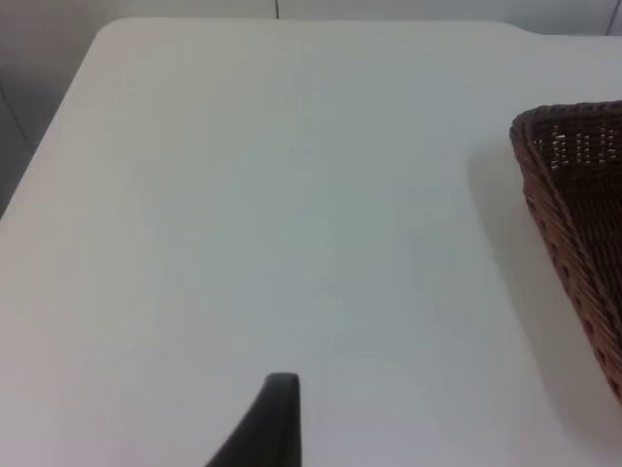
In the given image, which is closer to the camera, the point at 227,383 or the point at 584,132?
the point at 227,383

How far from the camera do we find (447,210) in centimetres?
53.4

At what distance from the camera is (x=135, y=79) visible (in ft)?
2.203

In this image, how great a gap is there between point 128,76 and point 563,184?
46.0 centimetres

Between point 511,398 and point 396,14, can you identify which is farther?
point 396,14

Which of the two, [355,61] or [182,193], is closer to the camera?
[182,193]

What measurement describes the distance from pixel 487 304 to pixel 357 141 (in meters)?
0.213

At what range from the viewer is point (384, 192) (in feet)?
1.807

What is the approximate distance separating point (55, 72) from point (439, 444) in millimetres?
692

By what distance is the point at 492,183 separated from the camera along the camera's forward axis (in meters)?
0.556

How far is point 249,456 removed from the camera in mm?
114

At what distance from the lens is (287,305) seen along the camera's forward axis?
1.546ft

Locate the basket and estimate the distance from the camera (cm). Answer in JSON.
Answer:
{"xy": [580, 215], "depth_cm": 51.5}

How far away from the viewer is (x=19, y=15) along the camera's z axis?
29.84 inches

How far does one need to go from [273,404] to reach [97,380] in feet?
1.118

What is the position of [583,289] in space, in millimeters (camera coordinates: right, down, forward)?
(191, 39, 428)

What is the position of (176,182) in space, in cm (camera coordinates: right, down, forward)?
(-12.3, -4.7, 56.3)

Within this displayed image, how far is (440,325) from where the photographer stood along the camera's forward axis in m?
0.457
